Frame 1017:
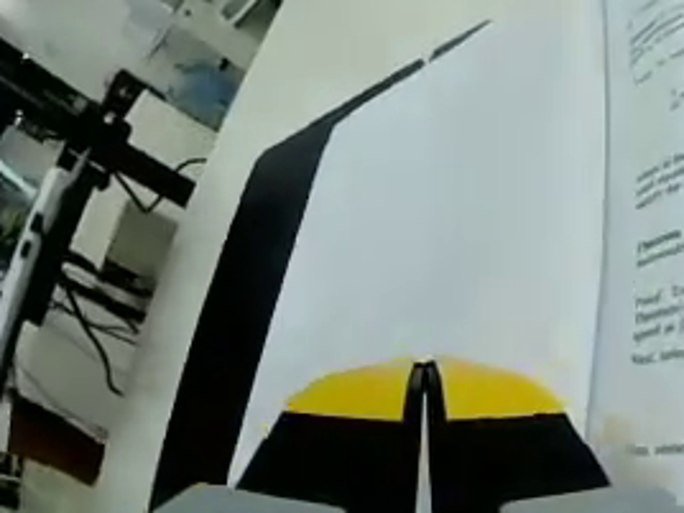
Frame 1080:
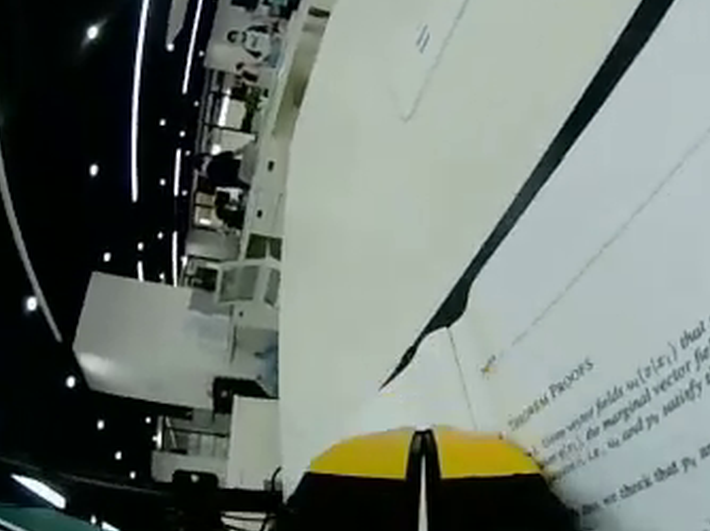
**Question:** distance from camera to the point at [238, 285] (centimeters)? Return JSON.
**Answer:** {"answer_cm": 326.1}

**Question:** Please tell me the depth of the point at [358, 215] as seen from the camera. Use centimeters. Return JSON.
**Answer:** {"answer_cm": 30.2}

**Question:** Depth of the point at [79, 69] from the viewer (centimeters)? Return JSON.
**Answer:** {"answer_cm": 340.7}

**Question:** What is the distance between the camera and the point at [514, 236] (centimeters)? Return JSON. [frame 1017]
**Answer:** {"answer_cm": 15.4}

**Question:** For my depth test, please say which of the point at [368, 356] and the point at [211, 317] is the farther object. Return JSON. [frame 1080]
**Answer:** {"answer": "point at [211, 317]"}

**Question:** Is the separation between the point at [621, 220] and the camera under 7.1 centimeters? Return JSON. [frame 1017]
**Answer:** {"answer": false}

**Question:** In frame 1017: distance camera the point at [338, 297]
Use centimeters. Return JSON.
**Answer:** {"answer_cm": 22.9}

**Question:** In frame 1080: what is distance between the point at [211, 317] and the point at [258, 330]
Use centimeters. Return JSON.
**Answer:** {"answer_cm": 62.5}

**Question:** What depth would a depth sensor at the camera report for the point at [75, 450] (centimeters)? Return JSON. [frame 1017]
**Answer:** {"answer_cm": 190.8}

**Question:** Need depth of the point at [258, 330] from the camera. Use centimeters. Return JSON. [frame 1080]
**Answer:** {"answer_cm": 389.4}

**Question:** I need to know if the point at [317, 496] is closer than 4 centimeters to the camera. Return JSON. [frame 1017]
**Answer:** {"answer": false}

